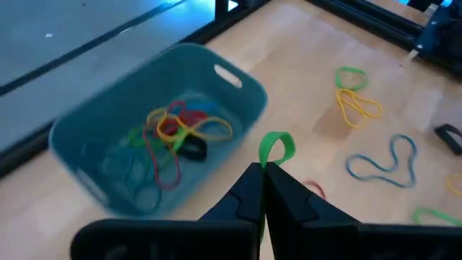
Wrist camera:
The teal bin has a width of 14.7 centimetres.
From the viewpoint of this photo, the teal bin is 28.5 centimetres away.
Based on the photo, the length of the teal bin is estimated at 20.7 centimetres.
